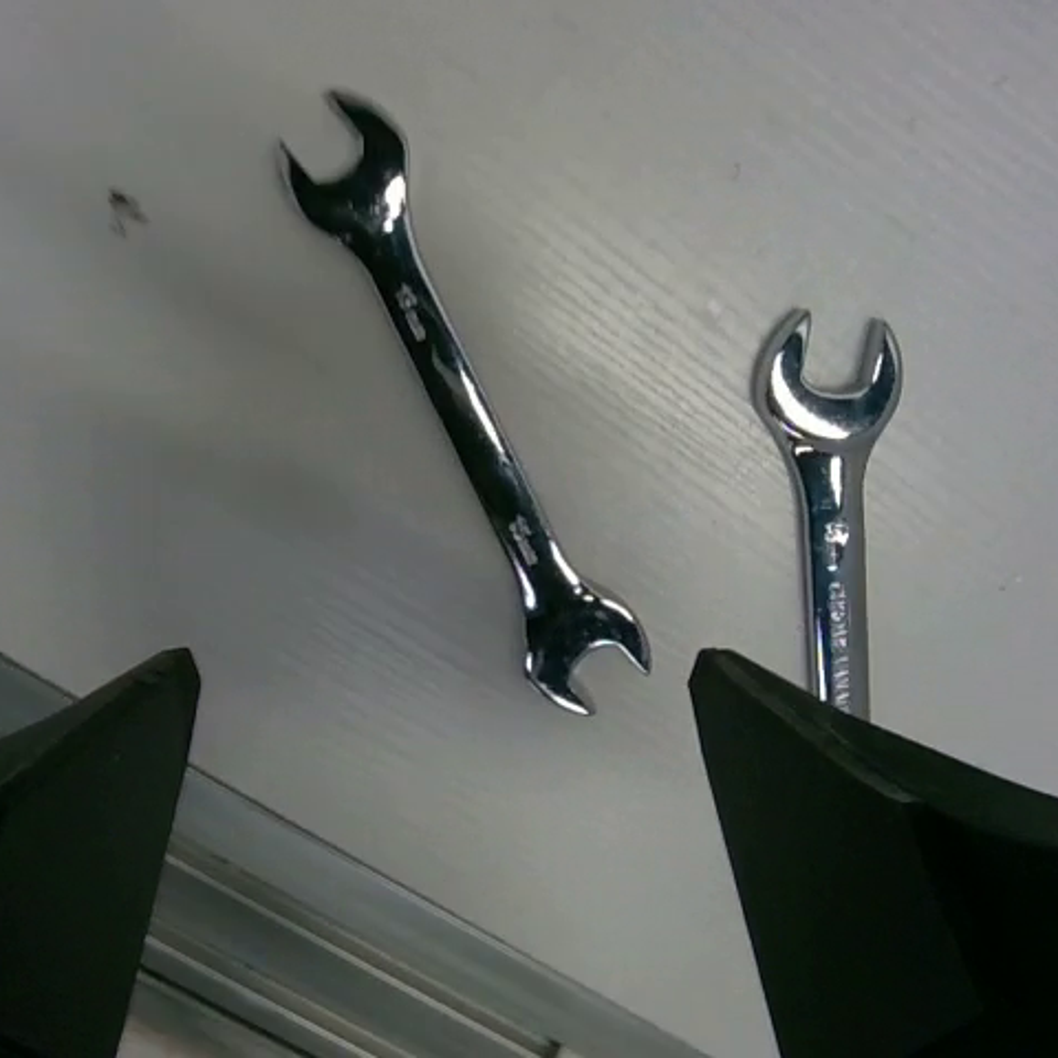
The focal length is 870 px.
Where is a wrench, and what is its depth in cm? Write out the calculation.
Location: (358, 208)
Edges: (349, 170), (586, 654)
Size in pixels = √((586 - 349)² + (654 - 170)²) = 539 px
Actual size ≈ 12.9 cm
Distance = focal length · actual size / size in pixels = 870 · 12.9 / 539 = 20.8 cm
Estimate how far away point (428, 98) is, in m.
0.190
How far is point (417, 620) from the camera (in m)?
0.222
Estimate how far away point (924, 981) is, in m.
0.077
